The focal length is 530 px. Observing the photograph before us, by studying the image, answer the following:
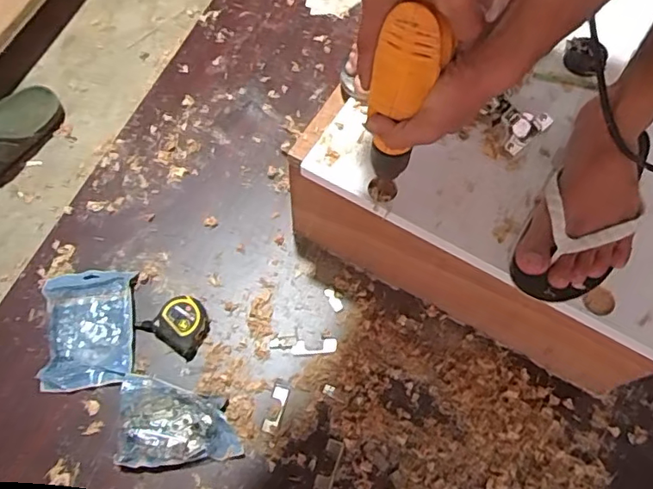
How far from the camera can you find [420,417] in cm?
73.0

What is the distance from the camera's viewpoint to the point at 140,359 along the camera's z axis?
0.753m

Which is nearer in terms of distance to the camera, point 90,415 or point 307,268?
point 90,415

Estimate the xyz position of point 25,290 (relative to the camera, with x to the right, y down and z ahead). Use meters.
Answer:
(-0.446, 0.068, 0.785)

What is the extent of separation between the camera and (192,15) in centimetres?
106.8

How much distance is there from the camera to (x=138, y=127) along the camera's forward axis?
0.925 metres

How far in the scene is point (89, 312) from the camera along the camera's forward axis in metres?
0.746

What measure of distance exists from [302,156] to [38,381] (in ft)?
1.564

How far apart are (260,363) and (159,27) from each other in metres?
0.718

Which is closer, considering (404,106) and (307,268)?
(404,106)

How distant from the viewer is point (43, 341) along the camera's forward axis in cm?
75.8

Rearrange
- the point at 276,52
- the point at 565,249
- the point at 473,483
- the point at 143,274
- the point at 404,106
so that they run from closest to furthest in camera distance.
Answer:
the point at 404,106, the point at 565,249, the point at 473,483, the point at 143,274, the point at 276,52

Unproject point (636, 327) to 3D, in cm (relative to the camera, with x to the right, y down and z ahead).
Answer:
(32.7, 8.8, 55.9)

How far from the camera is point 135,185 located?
875 mm

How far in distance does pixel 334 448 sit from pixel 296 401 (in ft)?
0.264

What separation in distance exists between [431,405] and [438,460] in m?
0.071

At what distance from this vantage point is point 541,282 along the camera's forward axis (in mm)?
560

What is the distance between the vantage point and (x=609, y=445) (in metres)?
0.723

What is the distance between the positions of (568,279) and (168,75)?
77.6 centimetres

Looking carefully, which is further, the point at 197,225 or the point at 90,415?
the point at 197,225

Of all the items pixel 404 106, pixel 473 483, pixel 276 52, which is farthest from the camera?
pixel 276 52

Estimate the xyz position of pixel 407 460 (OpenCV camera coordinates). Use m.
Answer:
(0.107, 0.287, 0.705)

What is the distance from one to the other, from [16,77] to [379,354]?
0.801 m
